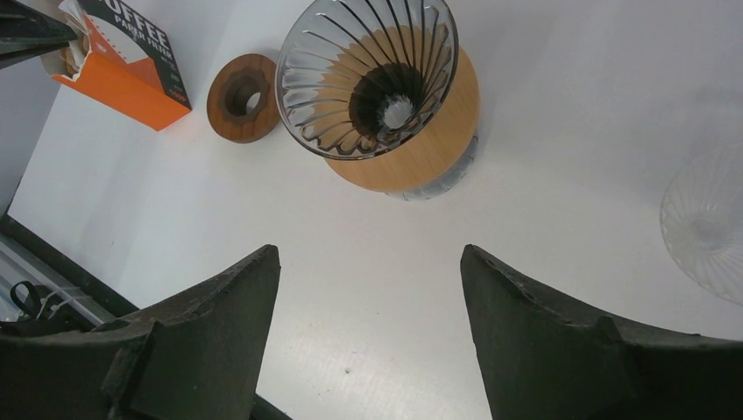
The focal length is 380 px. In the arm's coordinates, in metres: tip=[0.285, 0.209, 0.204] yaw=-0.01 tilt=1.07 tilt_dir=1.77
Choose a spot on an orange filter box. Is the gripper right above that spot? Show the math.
Orange filter box: at (122, 60)
Spot straight below the gripper: (450, 258)
Gap right in the image ≈ -0.313 m
Gap up in the image ≈ 0.200 m
Image right, in the arm's axes = (cos(yaw), sin(yaw)) = (cos(-0.01), sin(-0.01)) = (1.000, -0.010)
Image up, in the arm's axes = (-sin(yaw), cos(yaw)) = (0.010, 1.000)
Move = gap right × image right + gap up × image up = -0.313 × (1.000, -0.010) + 0.200 × (0.010, 1.000) = (-0.311, 0.203) m
New position = tip + move = (0.285, 0.209) + (-0.311, 0.203) = (-0.026, 0.412) m
Length of the move = √((-0.311)² + 0.203²) = 0.371 m
Lined up (within 0.02 m)? 0.371 ≥ 0.02, so no
